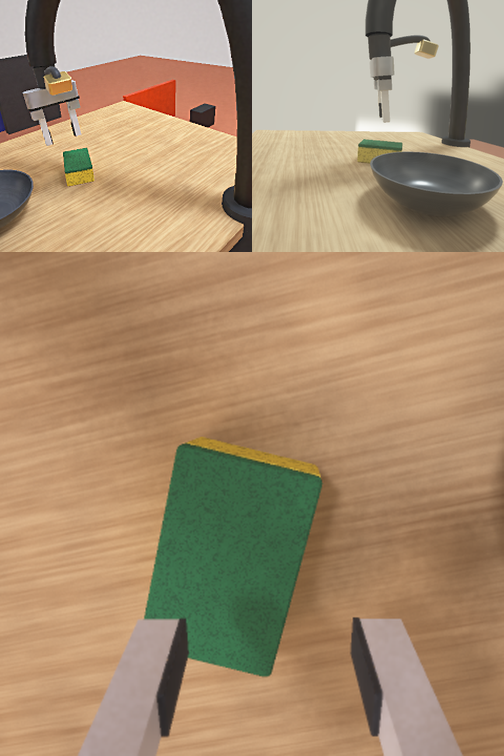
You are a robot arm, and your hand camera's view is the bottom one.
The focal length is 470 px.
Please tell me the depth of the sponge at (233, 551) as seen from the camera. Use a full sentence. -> Seen from the camera, the sponge at (233, 551) lies at a depth of 19.2 centimetres.
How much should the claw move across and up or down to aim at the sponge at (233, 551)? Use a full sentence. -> To aim the arm at the sponge at (233, 551), jog it 1.5 centimetres left and 0.0 centimetres up.
